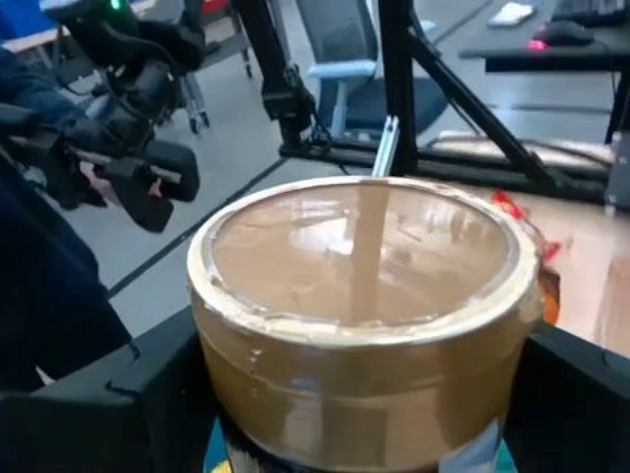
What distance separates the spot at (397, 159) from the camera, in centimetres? Around 72.2 centimetres.
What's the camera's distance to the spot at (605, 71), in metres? It's about 0.898 metres away.
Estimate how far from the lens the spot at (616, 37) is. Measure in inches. That's 35.5 inches.
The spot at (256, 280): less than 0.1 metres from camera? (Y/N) Y.
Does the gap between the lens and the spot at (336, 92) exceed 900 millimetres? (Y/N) Y.
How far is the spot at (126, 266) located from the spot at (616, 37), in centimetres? 205.2 centimetres or so.
